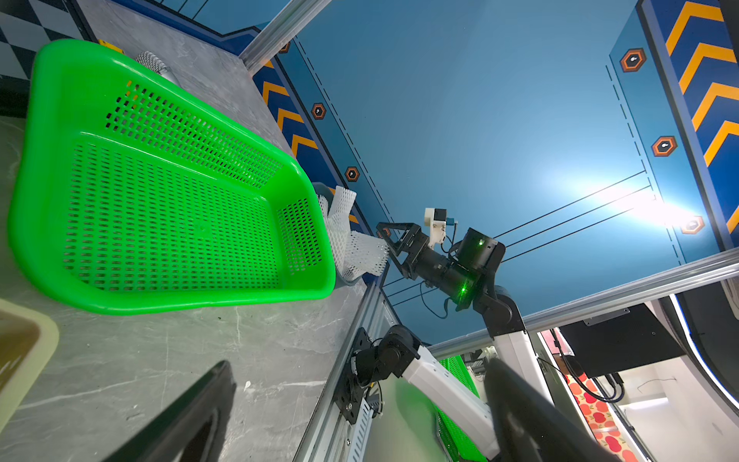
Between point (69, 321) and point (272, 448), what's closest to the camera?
Weighing point (69, 321) against point (272, 448) for camera distance, the nearer is point (69, 321).
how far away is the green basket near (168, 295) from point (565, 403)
Measured in 3D, the distance from point (565, 403) to the green basket near (168, 295) is 107.1 cm.
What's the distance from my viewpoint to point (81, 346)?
The scene depth at point (81, 346) is 23.2 cm.
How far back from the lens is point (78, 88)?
Along the camera's viewing axis, point (78, 88) is 26.0 cm out.
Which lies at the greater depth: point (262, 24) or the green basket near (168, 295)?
Depth comparison of point (262, 24) and the green basket near (168, 295): the farther is point (262, 24).
